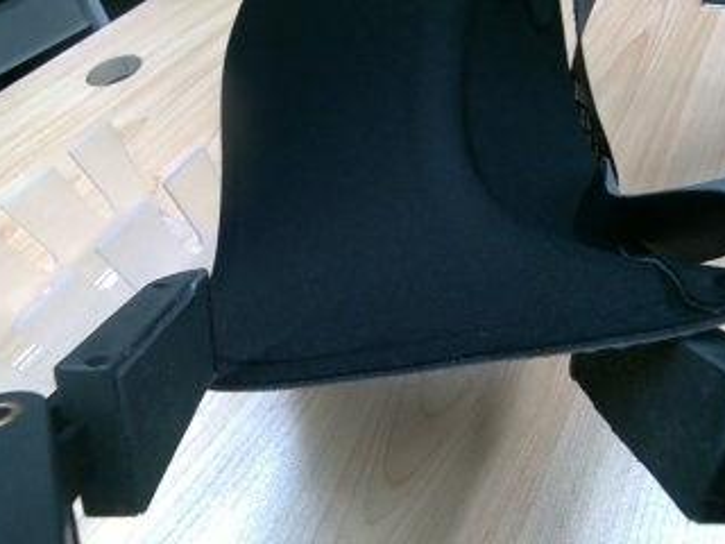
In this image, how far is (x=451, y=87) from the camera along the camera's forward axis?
0.531 ft

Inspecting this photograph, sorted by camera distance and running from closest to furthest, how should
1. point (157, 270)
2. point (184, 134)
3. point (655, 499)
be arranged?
point (655, 499) < point (157, 270) < point (184, 134)

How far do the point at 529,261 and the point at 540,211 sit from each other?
1.72 inches

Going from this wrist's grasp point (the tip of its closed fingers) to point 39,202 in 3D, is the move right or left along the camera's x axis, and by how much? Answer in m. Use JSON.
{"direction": "left", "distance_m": 0.153}

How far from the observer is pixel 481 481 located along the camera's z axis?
6.98 inches

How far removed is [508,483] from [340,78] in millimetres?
155

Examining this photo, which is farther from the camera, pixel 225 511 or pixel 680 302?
pixel 225 511

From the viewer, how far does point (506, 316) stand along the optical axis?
0.313 ft

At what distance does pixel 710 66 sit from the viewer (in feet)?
1.04

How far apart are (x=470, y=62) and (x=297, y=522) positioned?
170 millimetres

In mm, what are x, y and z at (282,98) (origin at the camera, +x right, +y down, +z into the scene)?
(-29, -62, 175)

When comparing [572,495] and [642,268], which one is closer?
[642,268]

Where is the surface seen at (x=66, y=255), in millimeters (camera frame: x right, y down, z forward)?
(-146, -8, 237)

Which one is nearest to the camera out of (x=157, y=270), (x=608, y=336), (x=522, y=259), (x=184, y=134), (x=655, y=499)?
(x=608, y=336)

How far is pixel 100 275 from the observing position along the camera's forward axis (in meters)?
0.26

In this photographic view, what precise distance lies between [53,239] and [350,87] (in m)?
0.16

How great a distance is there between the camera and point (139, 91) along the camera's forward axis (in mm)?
389

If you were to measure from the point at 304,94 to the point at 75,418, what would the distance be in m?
0.14

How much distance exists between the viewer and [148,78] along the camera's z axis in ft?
1.31

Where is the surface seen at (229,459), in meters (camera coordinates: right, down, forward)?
(-0.053, 0.074, 0.194)

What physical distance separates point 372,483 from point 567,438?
7.4cm

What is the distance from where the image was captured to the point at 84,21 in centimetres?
154.5

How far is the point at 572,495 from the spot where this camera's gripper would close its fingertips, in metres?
0.11

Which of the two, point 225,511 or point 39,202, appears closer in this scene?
point 225,511

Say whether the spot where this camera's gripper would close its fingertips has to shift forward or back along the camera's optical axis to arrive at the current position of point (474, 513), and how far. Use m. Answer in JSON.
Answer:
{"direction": "forward", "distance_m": 0.057}

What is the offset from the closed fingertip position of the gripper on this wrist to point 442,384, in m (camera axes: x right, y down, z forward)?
(0.027, 0.038, 0.089)

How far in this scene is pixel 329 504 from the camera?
179 millimetres
